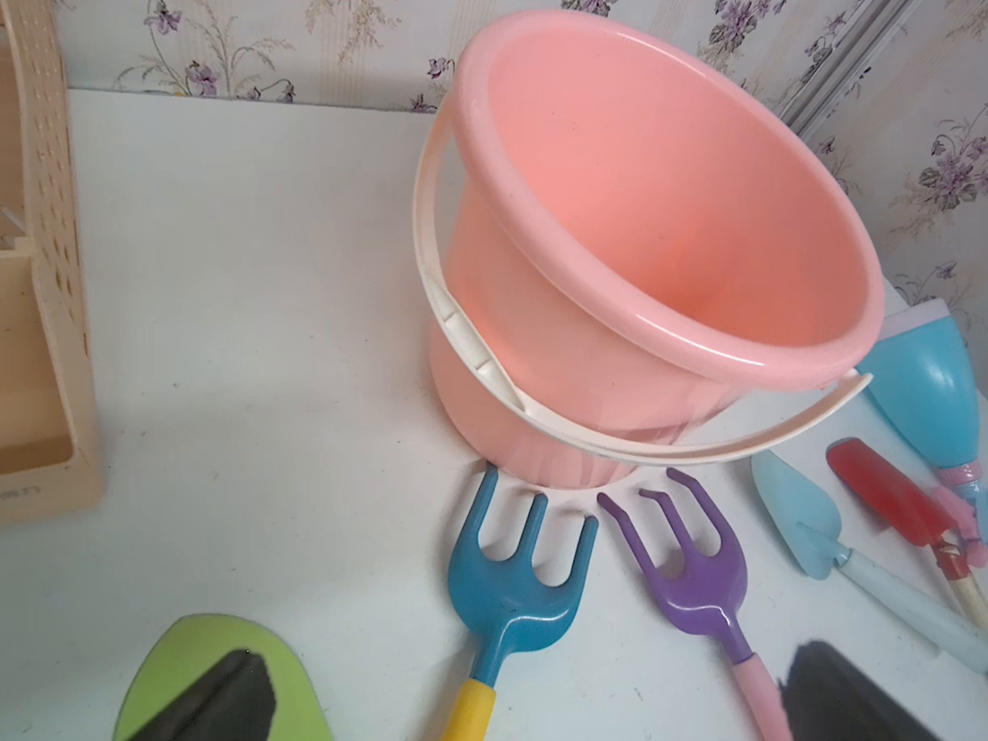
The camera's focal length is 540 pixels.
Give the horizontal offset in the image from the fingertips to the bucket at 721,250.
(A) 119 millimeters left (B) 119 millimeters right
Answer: (B)
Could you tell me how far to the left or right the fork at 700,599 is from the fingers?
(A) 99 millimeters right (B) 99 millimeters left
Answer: (A)
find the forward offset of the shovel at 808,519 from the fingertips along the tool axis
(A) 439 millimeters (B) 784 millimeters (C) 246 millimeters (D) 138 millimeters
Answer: (C)
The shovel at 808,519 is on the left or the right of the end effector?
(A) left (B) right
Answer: (B)
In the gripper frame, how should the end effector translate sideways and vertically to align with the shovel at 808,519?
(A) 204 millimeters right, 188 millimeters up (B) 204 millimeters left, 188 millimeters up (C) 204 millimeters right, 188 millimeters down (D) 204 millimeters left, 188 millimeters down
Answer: (C)
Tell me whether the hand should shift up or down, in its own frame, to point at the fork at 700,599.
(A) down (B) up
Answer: (A)
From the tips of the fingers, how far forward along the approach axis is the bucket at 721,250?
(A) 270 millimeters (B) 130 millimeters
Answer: (A)
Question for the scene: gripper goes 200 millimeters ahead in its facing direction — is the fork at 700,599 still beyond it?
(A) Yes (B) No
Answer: (B)
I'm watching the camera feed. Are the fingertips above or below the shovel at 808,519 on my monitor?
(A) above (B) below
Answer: (B)
